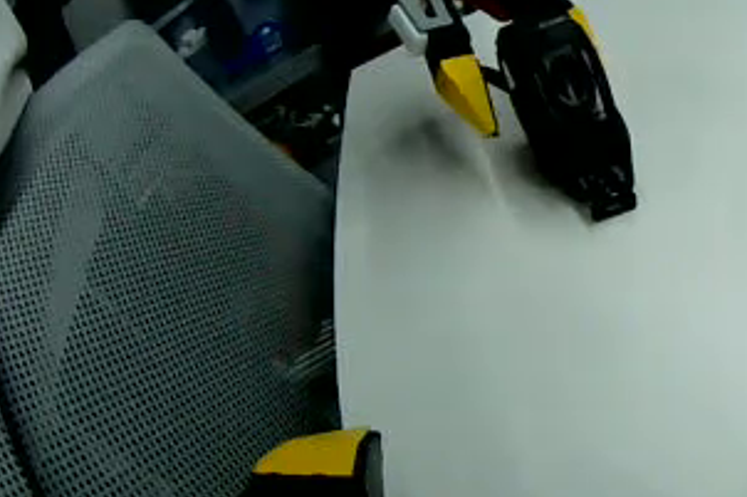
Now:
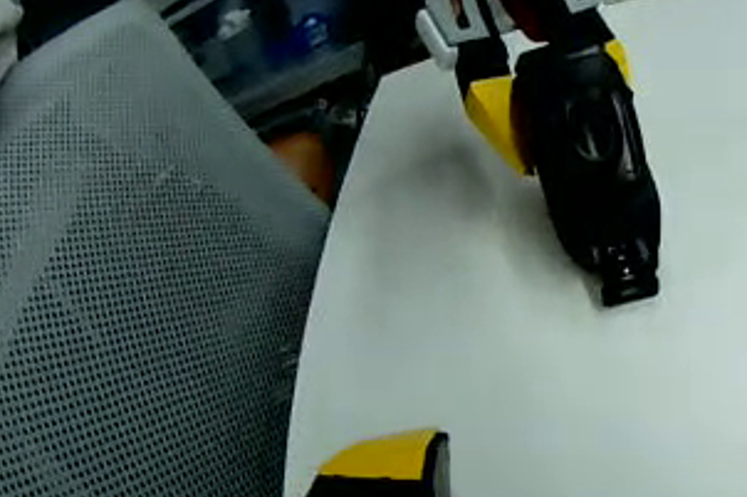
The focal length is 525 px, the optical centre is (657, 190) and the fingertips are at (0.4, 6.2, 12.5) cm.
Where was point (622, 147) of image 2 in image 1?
[594, 92]
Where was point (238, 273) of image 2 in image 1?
[258, 259]
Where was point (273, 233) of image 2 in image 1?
[284, 218]
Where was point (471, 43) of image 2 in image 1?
[438, 29]
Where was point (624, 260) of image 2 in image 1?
[604, 183]
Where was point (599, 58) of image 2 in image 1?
[567, 24]
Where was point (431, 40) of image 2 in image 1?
[404, 30]
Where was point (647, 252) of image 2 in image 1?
[622, 175]
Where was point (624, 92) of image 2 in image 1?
[590, 50]
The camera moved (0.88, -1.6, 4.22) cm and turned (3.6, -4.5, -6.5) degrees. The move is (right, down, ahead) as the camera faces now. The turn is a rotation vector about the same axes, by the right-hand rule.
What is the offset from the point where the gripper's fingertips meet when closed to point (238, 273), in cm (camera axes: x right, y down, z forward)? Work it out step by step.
In image 1: (258, 259)
Lens distortion: too large to triangulate
Depth by eye ≈ 20.7 cm
Right of the camera ≈ -21.9 cm
Down from the camera ≈ 4.3 cm
Offset = (right, down, depth) − fingertips = (-21.9, 4.3, 20.7) − (0.4, 6.2, 12.5) = (-22.3, -1.9, 8.2) cm
Between the fingers? no
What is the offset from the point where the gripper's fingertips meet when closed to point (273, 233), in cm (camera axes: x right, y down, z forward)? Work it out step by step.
In image 1: (284, 218)
Lens distortion: too large to triangulate
Depth by eye ≈ 24.6 cm
Right of the camera ≈ -22.5 cm
Down from the camera ≈ 2.5 cm
Offset = (right, down, depth) − fingertips = (-22.5, 2.5, 24.6) − (0.4, 6.2, 12.5) = (-22.9, -3.7, 12.1) cm
Between the fingers? no
